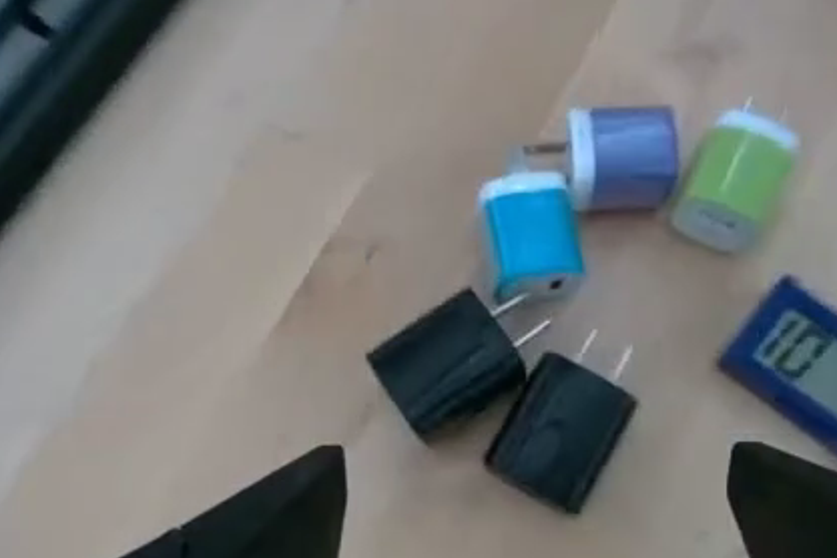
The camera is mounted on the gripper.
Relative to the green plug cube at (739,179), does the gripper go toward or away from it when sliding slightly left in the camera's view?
away from

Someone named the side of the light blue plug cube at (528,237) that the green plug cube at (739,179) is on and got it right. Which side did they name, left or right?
right

